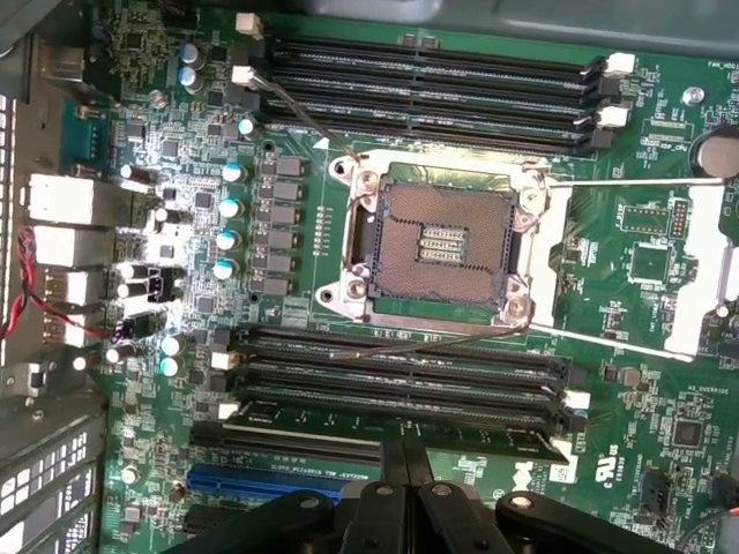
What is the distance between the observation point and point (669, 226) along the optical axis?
0.198m

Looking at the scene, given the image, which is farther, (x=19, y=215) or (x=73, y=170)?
(x=73, y=170)

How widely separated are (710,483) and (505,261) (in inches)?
5.48

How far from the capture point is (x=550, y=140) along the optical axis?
191 millimetres

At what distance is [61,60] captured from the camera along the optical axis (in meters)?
0.174

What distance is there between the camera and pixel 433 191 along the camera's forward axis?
0.644 ft

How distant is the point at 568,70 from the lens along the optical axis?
19.0cm

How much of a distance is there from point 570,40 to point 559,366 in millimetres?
137

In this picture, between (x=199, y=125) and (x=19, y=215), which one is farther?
(x=199, y=125)

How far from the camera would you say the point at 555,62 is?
0.622ft

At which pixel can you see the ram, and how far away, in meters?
[346, 428], 0.185 meters

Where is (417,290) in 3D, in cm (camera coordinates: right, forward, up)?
(2.1, 20.0, -0.3)

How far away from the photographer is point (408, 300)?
0.201m

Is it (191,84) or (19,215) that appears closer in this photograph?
(19,215)

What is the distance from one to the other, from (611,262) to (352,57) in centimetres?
14.3

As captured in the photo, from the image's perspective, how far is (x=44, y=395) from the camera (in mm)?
191

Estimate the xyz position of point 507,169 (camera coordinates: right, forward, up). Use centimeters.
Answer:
(6.0, 19.7, 4.9)
